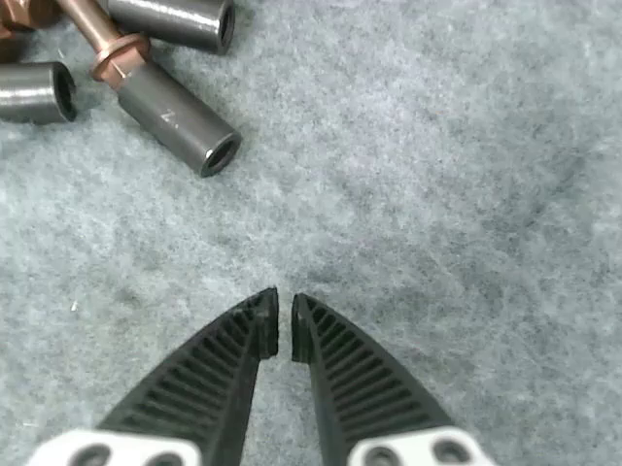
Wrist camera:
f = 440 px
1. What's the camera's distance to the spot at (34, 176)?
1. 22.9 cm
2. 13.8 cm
2. 13.8 cm
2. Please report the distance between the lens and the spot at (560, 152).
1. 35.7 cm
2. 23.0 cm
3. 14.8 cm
3. 14.8 cm
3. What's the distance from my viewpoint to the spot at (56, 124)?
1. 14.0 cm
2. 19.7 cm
1. 14.0 cm
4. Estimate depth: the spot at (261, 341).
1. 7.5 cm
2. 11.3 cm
2. 11.3 cm
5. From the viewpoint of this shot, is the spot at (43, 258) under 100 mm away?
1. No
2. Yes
1. No
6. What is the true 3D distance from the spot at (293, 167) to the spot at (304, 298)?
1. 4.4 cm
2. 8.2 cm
1. 4.4 cm
